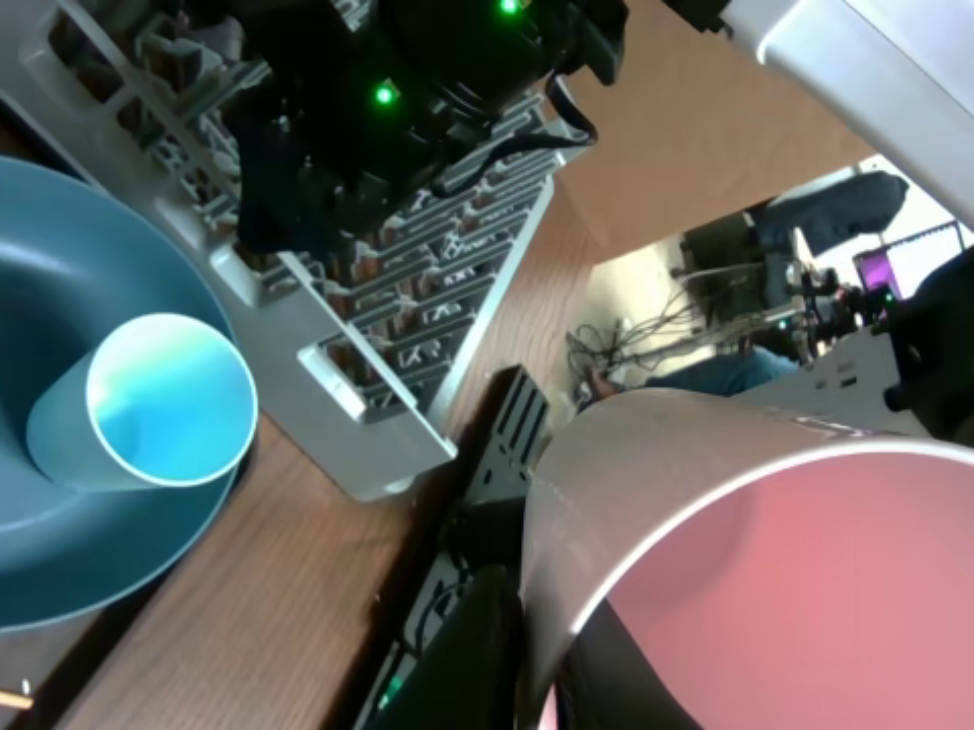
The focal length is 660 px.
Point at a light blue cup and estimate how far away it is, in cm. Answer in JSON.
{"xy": [141, 424], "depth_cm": 33.3}
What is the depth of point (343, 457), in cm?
42.0
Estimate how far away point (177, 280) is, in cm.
34.8
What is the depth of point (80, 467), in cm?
27.8
